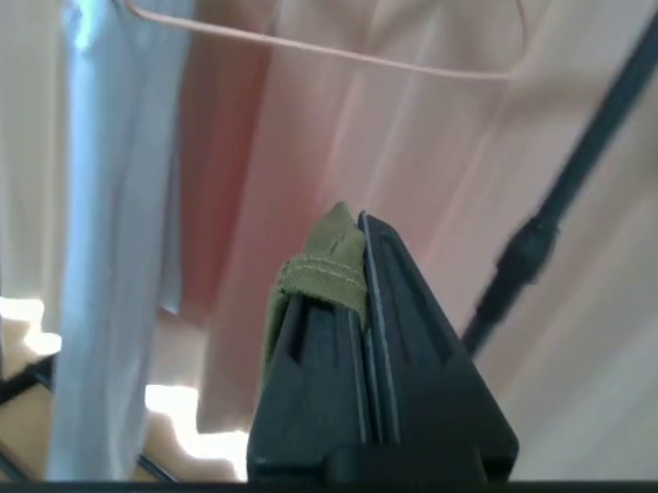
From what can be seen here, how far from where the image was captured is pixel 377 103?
509 mm

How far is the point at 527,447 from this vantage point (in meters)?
0.62

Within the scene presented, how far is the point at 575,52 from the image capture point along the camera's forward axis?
424mm

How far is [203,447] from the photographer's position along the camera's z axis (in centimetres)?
85.5

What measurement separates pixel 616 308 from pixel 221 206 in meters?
0.52

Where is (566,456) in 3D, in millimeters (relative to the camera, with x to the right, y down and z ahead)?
(329, 291, 611)

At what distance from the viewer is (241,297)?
2.299ft

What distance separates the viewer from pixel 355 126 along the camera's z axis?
52.9cm

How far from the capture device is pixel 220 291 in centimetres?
71.0

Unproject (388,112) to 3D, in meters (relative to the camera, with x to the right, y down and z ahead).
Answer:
(0.068, -0.154, 0.509)

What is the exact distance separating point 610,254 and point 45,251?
3.130 feet

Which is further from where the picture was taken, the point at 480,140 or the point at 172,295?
the point at 172,295

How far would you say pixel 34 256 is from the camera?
0.89 m

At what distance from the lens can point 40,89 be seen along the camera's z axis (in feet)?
2.27

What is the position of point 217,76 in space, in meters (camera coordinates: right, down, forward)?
(-0.142, -0.217, 0.558)

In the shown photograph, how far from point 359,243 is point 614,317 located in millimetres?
521

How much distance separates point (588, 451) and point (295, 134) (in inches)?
22.67

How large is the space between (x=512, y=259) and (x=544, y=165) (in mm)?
212

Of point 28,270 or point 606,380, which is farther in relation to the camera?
point 28,270

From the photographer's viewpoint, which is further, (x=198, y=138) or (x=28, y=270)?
(x=28, y=270)

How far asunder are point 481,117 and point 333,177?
0.19m
